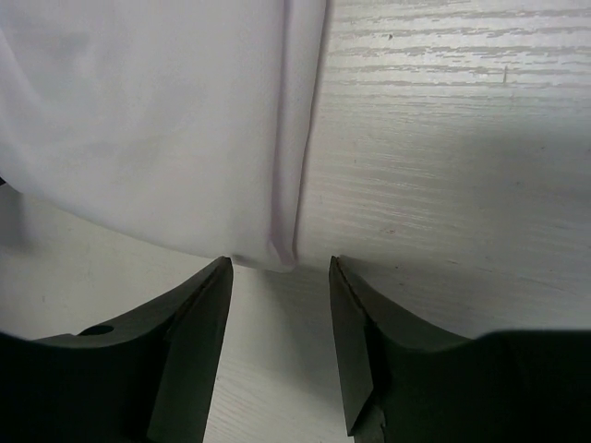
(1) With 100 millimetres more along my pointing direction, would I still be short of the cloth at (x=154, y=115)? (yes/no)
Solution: no
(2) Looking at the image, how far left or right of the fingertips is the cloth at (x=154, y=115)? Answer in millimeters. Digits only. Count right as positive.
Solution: -60
